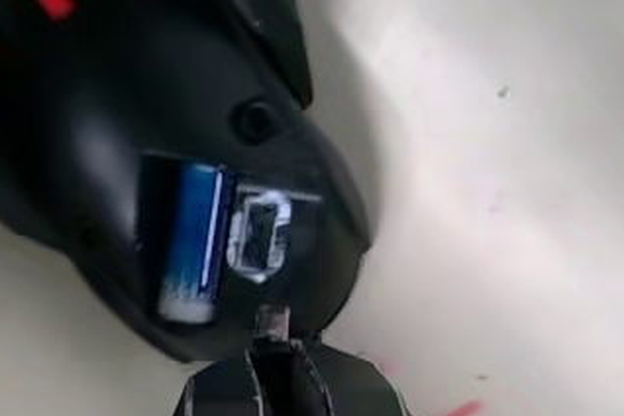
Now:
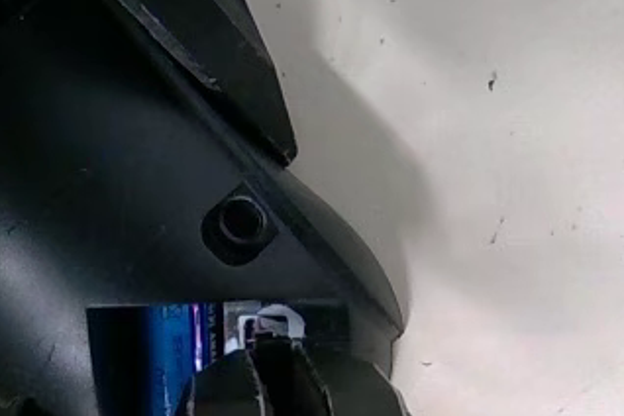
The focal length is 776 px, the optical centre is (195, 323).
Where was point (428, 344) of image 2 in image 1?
[427, 281]
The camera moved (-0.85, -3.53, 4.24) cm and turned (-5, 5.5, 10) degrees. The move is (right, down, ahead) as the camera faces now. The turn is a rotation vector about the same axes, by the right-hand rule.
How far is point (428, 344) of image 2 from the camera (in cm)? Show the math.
In image 1: (427, 281)
Lens distortion: small
Corrected for the turn = (427, 281) rotated by (5, -5.5, -10) degrees = (334, 182)
Parallax in y = 182 - 344 = -162 px
Pixels from centre = 182 - 323 = -141 px
Depth = (focal length * move down - pixels from centre * move ahead) / parallax = (776 * (-3.53) - (-141) * 4.24) / (-162) = (-2739.28 - (-597.84)) / (-162) = -2141.44 / (-162) = 13.2 cm
